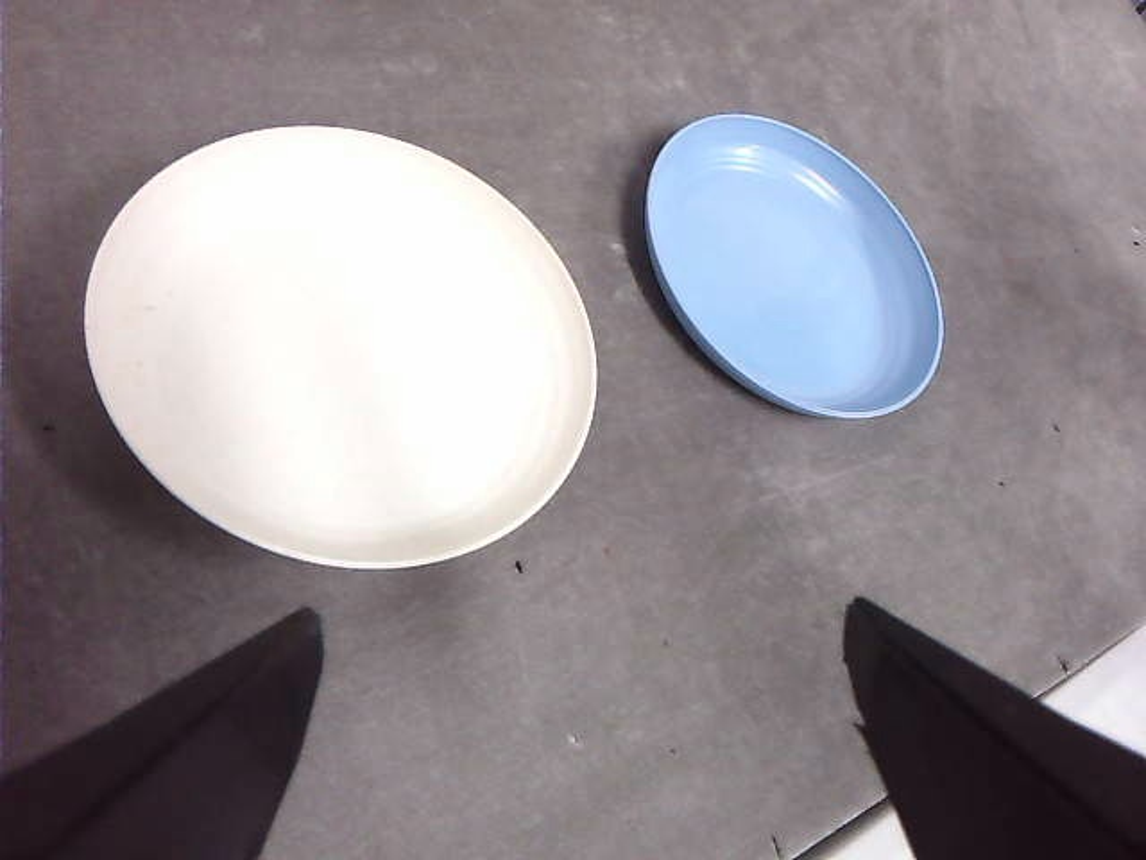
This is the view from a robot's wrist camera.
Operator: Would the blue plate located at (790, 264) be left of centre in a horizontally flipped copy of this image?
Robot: Yes.
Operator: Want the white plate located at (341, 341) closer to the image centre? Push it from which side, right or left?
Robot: Left.
